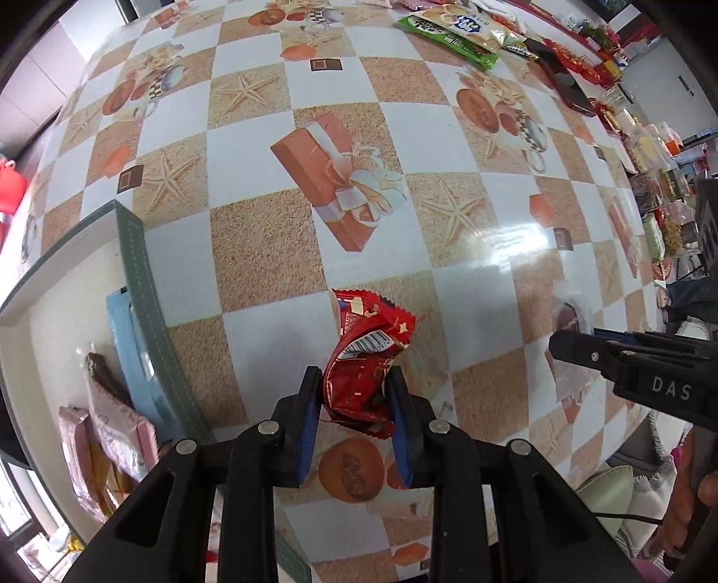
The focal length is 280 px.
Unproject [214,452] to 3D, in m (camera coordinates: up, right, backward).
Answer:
(-0.045, -0.042, -0.068)

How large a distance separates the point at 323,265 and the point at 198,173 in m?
0.10

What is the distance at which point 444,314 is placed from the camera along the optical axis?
159mm

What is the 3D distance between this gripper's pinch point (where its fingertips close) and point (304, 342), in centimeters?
3.4

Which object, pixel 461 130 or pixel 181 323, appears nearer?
pixel 181 323

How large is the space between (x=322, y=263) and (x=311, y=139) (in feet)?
0.28

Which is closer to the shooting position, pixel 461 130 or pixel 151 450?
pixel 151 450

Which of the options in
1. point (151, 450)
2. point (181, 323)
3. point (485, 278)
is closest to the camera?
point (151, 450)

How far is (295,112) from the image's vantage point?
0.498ft

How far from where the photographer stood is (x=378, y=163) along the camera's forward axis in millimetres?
158

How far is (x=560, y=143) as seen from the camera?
0.19 m

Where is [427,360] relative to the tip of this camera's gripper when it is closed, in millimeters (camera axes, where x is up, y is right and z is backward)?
(2, 44, -26)

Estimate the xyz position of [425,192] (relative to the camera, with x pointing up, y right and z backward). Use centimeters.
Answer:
(7.2, 4.6, -16.1)

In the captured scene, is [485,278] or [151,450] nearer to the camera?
[151,450]

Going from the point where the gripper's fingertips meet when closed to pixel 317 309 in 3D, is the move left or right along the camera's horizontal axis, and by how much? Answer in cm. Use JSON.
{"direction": "left", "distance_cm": 1.9}

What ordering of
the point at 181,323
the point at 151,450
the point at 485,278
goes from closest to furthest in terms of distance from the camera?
the point at 151,450, the point at 181,323, the point at 485,278

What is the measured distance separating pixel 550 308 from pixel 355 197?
164 millimetres

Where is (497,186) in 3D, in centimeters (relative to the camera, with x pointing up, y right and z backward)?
(8.8, 10.7, -17.0)

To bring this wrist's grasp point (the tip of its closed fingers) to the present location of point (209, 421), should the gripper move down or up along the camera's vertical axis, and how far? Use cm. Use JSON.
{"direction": "down", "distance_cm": 3.3}

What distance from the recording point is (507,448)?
0.06 m

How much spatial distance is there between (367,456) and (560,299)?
151 mm

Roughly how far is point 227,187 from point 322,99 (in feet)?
0.30

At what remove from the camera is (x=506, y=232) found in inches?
6.64

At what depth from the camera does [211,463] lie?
2.52 inches

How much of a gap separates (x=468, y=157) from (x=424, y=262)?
3.70 inches

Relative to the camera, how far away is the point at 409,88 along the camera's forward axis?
16.5 cm

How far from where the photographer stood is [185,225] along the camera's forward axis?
140mm
